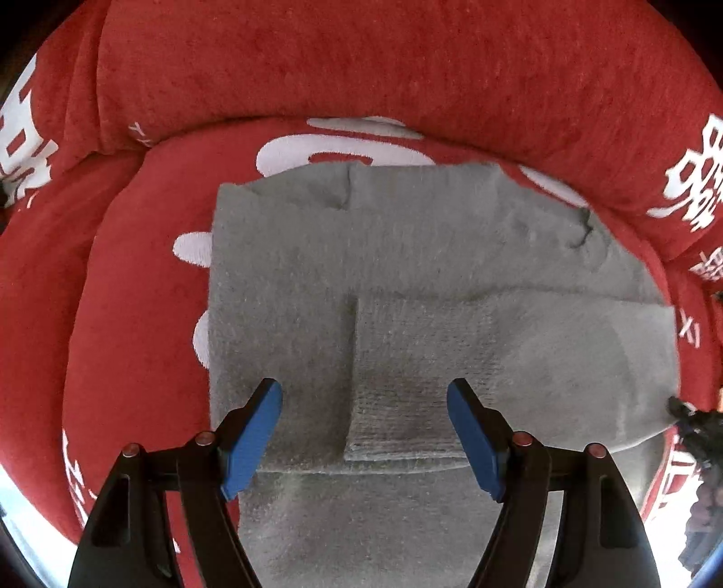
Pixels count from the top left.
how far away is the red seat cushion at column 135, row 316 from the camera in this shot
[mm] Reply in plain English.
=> In this image, the depth of the red seat cushion at column 135, row 316 is roughly 142 millimeters.
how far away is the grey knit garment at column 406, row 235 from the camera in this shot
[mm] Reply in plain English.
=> In this image, the depth of the grey knit garment at column 406, row 235 is roughly 160 millimeters.
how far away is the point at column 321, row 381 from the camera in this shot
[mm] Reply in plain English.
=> In this image, the depth of the point at column 321, row 381 is roughly 135 millimeters.
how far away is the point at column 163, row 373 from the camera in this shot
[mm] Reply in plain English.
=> In this image, the depth of the point at column 163, row 373 is roughly 134 millimeters.
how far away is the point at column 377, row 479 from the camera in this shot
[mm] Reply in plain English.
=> In this image, the depth of the point at column 377, row 479 is roughly 125 millimeters.
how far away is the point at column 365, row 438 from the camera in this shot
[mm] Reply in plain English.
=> In this image, the depth of the point at column 365, row 438 is roughly 124 millimeters.
